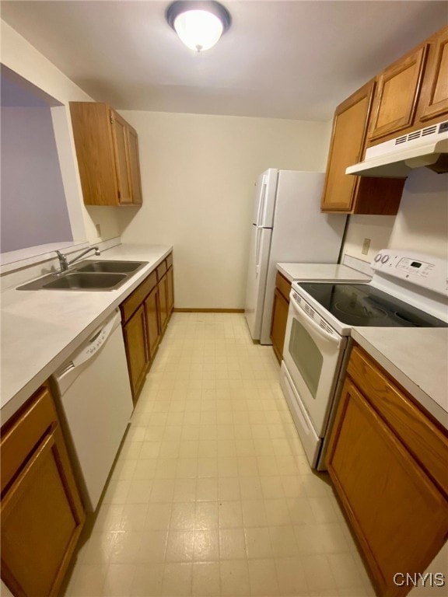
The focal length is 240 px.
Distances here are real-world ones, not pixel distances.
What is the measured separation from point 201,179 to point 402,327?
253 cm

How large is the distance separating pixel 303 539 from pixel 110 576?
0.83 meters

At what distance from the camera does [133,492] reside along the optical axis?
1245mm

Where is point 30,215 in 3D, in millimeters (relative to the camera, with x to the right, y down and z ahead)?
(-2454, -1052, 3059)

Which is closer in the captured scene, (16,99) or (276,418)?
(276,418)

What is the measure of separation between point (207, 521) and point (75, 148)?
2.70 m

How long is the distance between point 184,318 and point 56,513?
2.39 meters

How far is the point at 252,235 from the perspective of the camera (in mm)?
2689

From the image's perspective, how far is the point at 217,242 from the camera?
3035 millimetres

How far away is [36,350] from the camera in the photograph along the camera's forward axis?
0.80 metres

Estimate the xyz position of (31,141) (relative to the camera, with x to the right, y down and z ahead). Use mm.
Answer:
(-2236, -1821, 2799)

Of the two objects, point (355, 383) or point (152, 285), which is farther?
point (152, 285)

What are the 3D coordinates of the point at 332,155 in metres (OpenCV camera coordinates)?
(0.85, -1.12, 1.90)

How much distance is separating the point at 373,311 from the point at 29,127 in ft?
12.9

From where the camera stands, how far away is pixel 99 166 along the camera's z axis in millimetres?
2047

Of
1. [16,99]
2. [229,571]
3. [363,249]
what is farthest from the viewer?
[16,99]

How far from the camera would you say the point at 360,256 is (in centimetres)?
202

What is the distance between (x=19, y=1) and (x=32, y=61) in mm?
417

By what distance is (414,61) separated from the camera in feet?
3.79

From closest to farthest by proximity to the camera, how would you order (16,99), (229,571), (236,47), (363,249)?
1. (229,571)
2. (236,47)
3. (363,249)
4. (16,99)

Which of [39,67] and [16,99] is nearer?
[39,67]

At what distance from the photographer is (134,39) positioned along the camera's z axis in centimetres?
142

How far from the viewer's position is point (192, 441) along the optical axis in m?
1.52
